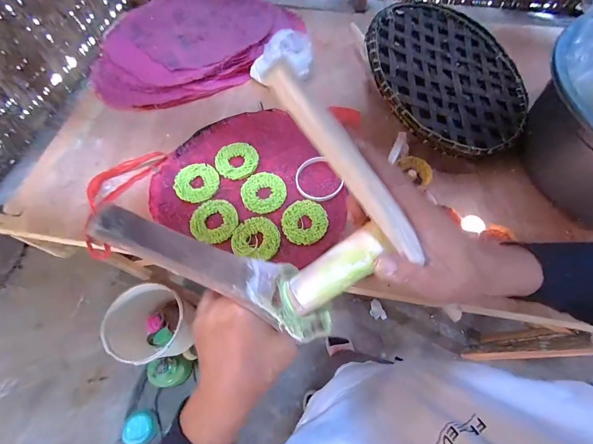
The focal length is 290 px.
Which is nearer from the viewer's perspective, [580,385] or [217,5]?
[580,385]

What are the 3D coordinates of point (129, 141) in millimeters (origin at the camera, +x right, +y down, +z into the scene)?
(-337, -164, 590)

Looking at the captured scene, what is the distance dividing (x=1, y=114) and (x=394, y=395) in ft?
3.223

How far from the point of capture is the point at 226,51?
2.262 feet

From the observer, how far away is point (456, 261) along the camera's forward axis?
19.4 cm

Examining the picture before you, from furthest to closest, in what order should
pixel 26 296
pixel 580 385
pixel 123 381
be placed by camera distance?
1. pixel 123 381
2. pixel 26 296
3. pixel 580 385

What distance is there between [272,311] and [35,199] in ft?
1.872

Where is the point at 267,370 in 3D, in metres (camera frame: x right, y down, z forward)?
(-0.023, 0.121, 0.233)

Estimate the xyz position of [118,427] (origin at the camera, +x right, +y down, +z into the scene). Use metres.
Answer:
(-0.648, 0.753, 1.061)

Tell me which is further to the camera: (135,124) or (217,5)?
(217,5)

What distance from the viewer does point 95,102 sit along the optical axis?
63.3 cm

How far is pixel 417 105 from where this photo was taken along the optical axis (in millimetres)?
483

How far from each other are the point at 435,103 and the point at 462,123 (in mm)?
59

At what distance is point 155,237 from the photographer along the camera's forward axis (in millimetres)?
171

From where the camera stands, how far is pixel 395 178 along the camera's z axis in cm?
19.6

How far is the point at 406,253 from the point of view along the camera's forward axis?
0.191 metres

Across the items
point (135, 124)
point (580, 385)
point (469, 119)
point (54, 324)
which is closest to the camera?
point (580, 385)

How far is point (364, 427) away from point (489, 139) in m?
0.487

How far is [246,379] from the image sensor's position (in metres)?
0.229

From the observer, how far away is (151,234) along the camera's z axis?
0.557 feet

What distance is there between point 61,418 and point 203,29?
1169 millimetres

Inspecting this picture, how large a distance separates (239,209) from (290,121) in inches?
8.21

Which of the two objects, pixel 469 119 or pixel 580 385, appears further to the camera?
pixel 469 119
